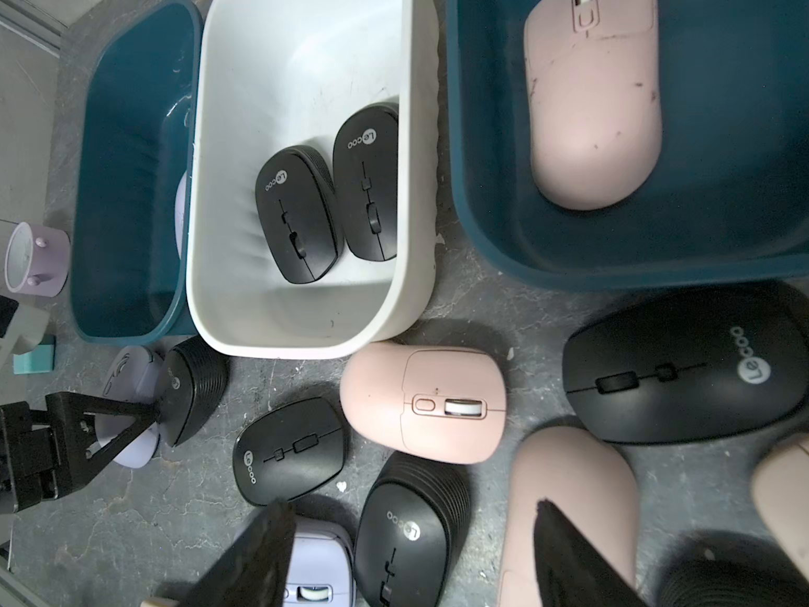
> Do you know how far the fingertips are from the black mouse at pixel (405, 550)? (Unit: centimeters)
11.6cm
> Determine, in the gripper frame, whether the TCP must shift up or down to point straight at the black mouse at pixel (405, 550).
down
